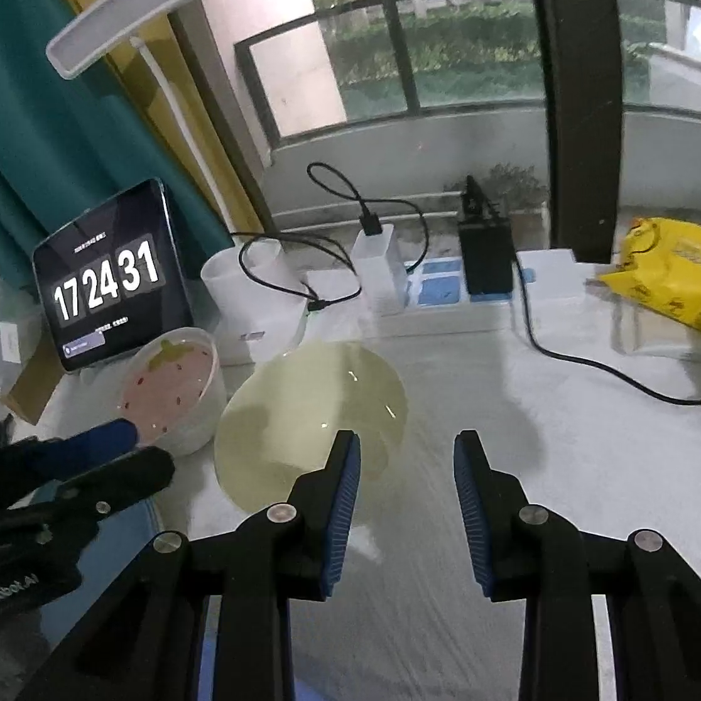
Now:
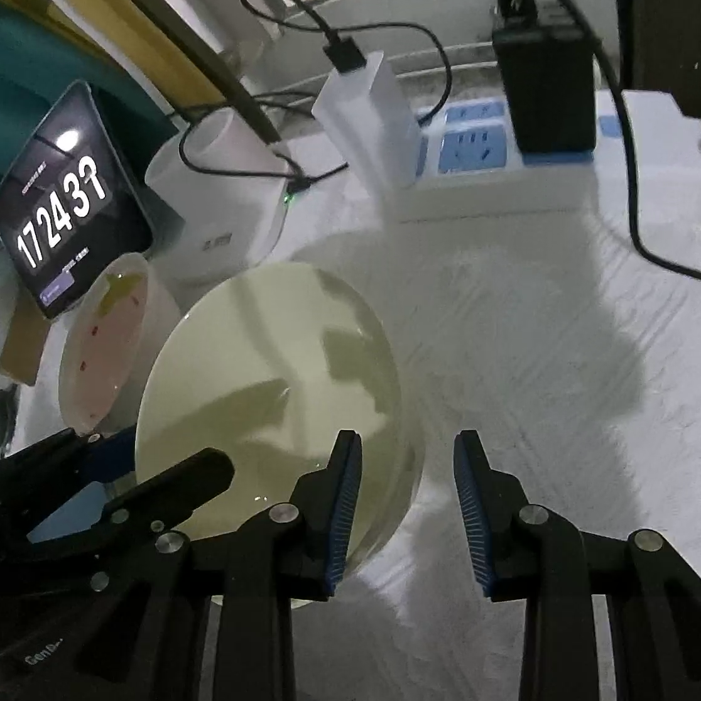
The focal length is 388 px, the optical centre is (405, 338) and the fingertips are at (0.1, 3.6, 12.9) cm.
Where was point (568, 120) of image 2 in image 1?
[497, 274]
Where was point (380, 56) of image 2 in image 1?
[390, 226]
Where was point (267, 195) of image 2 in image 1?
[294, 308]
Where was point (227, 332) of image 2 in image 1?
[276, 393]
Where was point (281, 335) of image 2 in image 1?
[318, 392]
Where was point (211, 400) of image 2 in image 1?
[253, 447]
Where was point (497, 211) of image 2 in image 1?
[452, 330]
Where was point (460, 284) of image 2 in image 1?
[426, 373]
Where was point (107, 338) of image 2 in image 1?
[151, 390]
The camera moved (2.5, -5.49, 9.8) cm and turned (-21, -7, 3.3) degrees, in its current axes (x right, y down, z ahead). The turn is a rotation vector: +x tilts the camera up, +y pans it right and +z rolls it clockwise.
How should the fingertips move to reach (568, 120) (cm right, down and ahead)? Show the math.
Same point in image 1: (497, 274)
Lens distortion: too large to triangulate
Depth by eye ≈ 13.4 cm
Right of the camera ≈ 6.8 cm
Down from the camera ≈ -9.1 cm
From the fingertips = (right, down, depth) - fingertips = (6.8, -9.1, 13.4) - (0.1, 3.6, 12.9) = (6.7, -12.7, 0.5) cm
Between the fingers? no
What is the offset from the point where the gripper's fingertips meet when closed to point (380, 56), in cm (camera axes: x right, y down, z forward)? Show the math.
Same point in image 1: (390, 226)
Lens distortion: too large to triangulate
Depth by eye ≈ 14.1 cm
Right of the camera ≈ -1.1 cm
Down from the camera ≈ -12.8 cm
From the fingertips = (right, down, depth) - fingertips = (-1.1, -12.8, 14.1) - (0.1, 3.6, 12.9) = (-1.2, -16.4, 1.2) cm
Between the fingers? no
